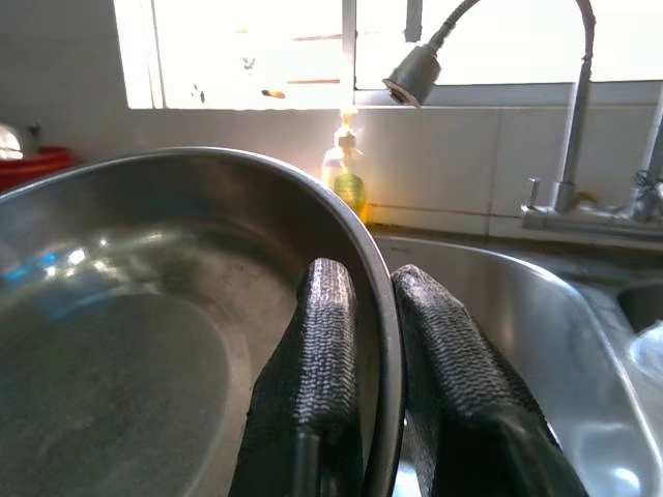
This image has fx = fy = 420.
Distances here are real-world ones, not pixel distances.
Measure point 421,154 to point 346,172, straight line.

Approximately 11.9 cm.

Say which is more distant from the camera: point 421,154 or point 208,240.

Farther: point 421,154

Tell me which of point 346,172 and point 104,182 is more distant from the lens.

Point 346,172 is more distant.

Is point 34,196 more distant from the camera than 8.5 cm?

Yes

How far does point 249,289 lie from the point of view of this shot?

It's roughly 16.1 cm from the lens.

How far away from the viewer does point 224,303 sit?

About 16.4 cm from the camera.

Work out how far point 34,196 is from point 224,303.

roughly 8.9 cm

